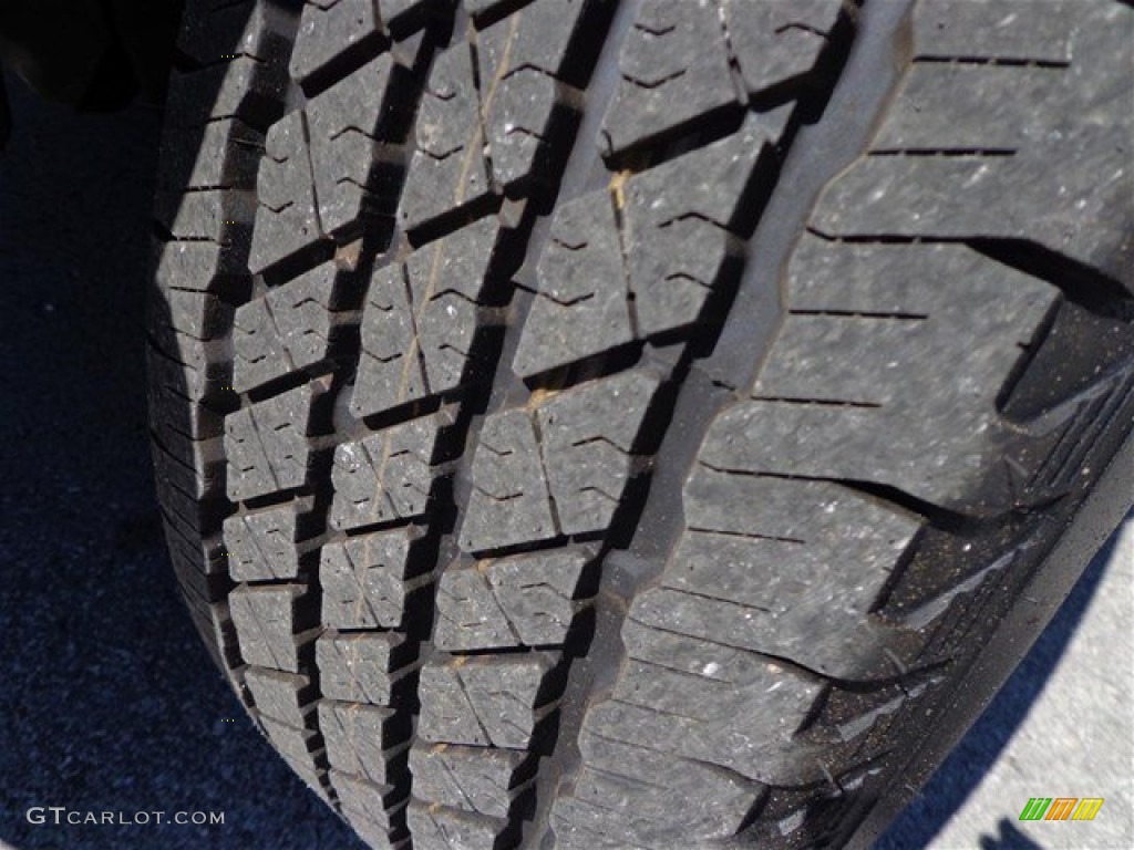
I'm checking: the tread block seen at (892, 376) further than 300 mm from the camera? (yes/no)

No

what depth is the surface at (480, 511) at
(in millimeters)

268 mm

what depth is the surface at (631, 549) at
(in millimeters)

258 mm

Estimate depth: the surface at (203, 91). (in millimeters)

285 mm

